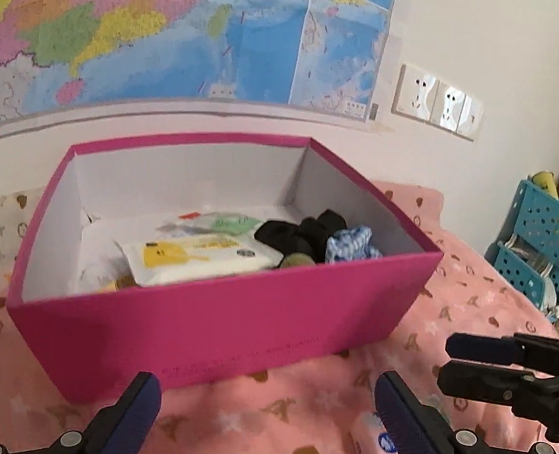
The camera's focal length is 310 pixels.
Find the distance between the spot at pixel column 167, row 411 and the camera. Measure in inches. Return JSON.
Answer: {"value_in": 6.8}
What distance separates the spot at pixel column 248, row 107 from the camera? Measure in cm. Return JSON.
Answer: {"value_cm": 37.7}
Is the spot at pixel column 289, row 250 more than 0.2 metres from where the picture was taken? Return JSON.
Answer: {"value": true}
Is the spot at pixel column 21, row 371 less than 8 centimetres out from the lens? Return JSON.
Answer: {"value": false}
